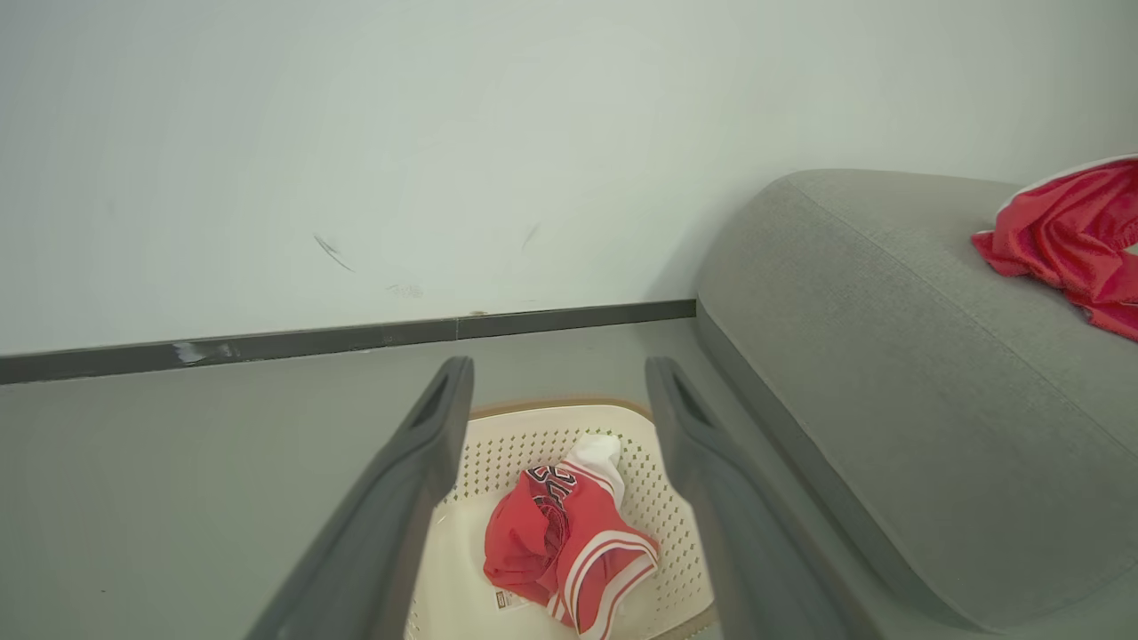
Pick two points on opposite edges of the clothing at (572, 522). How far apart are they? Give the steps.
Real span ≈ 16.3 cm
Edges: (518, 484), (647, 576)
Span in the image = √((647 − 518)² + (576 − 484)²) = 158 px
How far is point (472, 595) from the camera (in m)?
0.440
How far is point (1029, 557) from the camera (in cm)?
34.5
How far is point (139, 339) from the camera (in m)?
0.539
